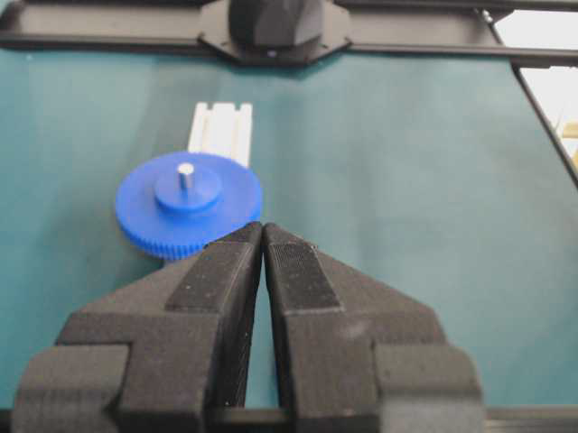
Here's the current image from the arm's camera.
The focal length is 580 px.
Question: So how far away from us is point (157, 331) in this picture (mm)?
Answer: 92mm

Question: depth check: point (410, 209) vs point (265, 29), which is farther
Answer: Point (265, 29)

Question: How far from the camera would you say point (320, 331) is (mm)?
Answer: 92mm

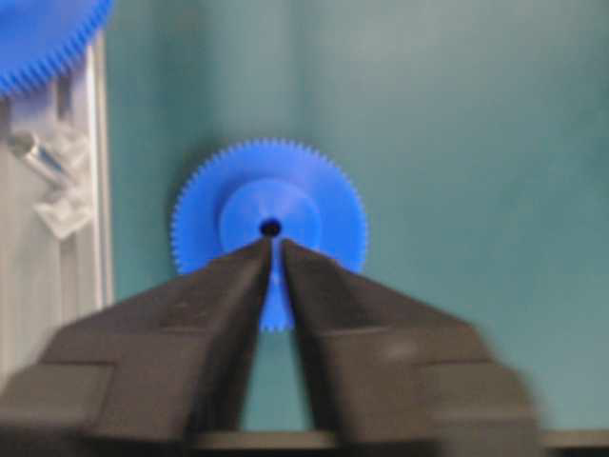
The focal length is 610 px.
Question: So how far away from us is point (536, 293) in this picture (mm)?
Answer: 299mm

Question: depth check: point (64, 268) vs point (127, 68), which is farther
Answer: Point (127, 68)

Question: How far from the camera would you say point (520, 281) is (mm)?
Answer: 300mm

